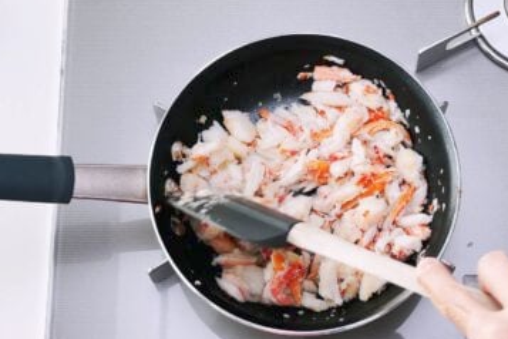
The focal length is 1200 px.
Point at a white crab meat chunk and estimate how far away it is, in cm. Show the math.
Position in the image: (327, 98)
Edges: (300, 97), (353, 101)
Apparent size = sqrt((353 - 300)^2 + (101 - 97)^2) = 53 px
Physical size: about 4.4 cm
Distance from the camera = focal length * physical size / apparent size = 1200 * 4.4 / 53 = 99.6 cm
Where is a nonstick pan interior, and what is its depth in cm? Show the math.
Position in the image: (255, 93)
Edges: (207, 298), (366, 47)
Apparent size = sqrt((366 - 207)^2 + (298 - 47)^2) = 297 px
Physical size: about 24.3 cm
Distance from the camera = focal length * physical size / apparent size = 1200 * 24.3 / 297 = 98.2 cm
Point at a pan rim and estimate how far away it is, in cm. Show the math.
Position in the image: (389, 304)
Edges: (175, 272), (446, 118)
Apparent size = sqrt((446 - 175)^2 + (272 - 118)^2) = 312 px
Physical size: about 24.1 cm
Distance from the camera = focal length * physical size / apparent size = 1200 * 24.1 / 312 = 92.7 cm
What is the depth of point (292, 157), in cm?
98.6
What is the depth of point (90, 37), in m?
1.031
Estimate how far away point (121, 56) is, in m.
1.029
